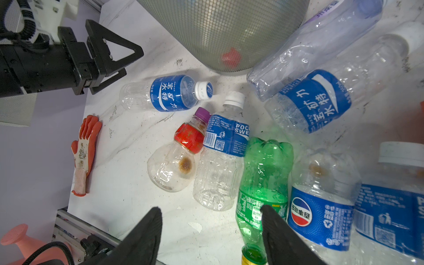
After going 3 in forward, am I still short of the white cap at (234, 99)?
yes
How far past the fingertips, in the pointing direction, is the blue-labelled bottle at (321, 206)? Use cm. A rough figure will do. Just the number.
4
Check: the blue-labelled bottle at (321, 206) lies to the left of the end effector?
no
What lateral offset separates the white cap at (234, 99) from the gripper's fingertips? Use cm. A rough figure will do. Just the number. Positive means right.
4
